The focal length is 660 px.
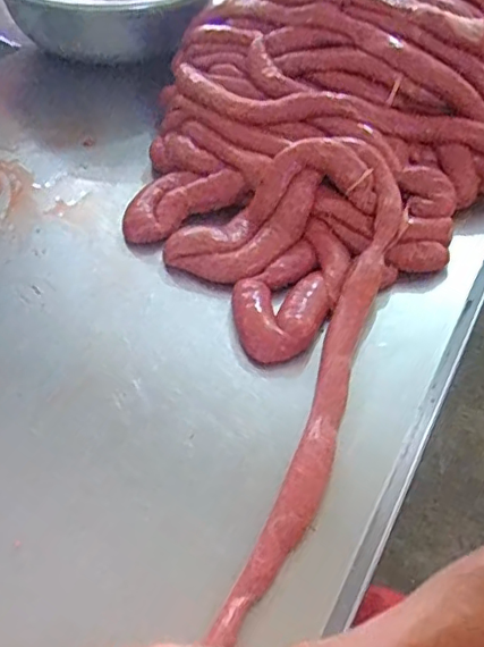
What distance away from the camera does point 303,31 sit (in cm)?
77.1

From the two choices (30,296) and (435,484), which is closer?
(30,296)

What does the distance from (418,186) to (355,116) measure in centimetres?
11.1

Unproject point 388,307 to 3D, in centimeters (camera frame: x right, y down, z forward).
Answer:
(14.5, -1.6, 65.1)

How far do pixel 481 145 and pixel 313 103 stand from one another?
200 millimetres

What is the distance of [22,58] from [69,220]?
15.75 inches

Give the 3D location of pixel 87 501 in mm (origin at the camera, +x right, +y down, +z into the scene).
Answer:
(-130, 150, 558)

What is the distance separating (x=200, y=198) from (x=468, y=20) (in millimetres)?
376

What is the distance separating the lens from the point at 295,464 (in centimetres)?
51.5

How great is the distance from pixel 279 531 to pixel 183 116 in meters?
0.503

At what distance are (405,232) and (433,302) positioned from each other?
79 mm

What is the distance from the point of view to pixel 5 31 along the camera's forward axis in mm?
988

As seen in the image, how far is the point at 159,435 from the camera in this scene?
56.2 cm

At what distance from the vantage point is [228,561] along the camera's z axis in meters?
0.544

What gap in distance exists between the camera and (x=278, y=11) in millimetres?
797

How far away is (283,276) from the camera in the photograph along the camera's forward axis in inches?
26.09

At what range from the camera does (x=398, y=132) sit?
0.751 m

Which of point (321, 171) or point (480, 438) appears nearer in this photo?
point (321, 171)

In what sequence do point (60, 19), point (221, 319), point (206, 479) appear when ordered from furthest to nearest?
point (60, 19), point (221, 319), point (206, 479)

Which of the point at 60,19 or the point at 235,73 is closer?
the point at 235,73

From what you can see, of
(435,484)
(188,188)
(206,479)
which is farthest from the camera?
(435,484)

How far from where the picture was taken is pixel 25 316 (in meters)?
0.638

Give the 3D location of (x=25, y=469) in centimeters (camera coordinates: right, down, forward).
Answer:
(-18.2, 12.3, 55.9)
